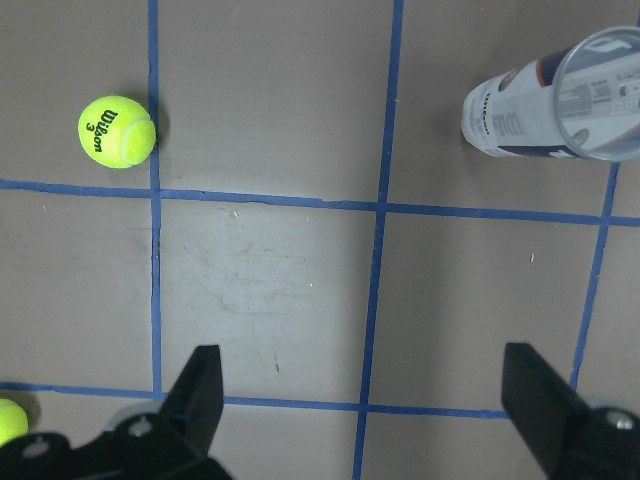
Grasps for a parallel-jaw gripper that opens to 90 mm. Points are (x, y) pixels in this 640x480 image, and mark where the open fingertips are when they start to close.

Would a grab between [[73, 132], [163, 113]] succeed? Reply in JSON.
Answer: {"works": true}

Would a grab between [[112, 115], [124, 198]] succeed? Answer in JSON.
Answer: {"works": false, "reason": "finger_hits_object"}

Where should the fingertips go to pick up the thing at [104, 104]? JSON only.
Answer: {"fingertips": [[117, 86], [124, 177]]}

